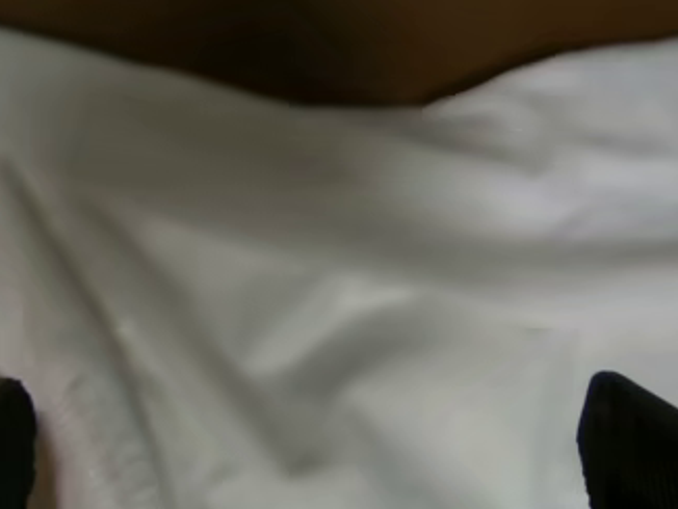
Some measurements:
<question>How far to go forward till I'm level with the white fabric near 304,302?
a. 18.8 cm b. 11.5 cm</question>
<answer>b</answer>
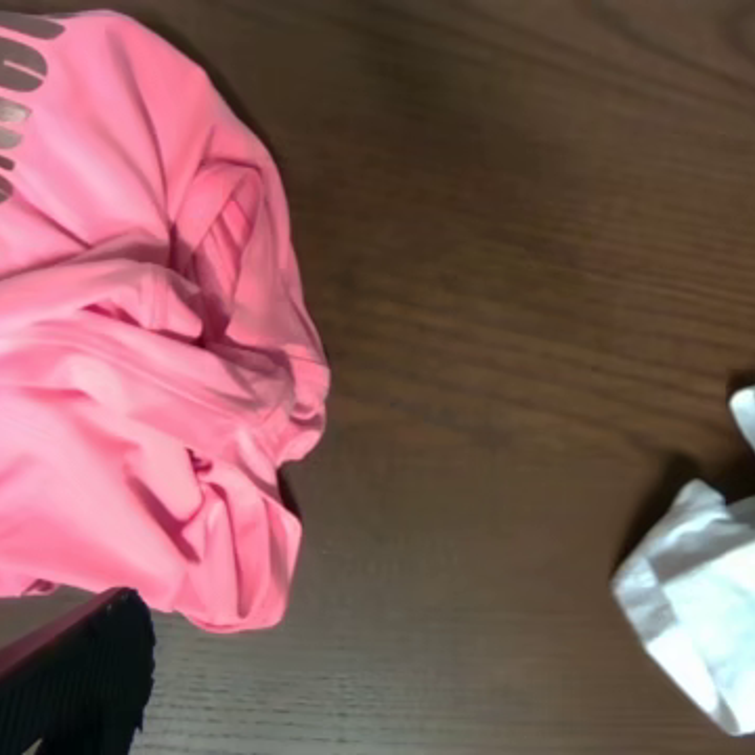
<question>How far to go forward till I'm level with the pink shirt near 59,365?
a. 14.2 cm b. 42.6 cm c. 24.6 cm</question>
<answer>a</answer>
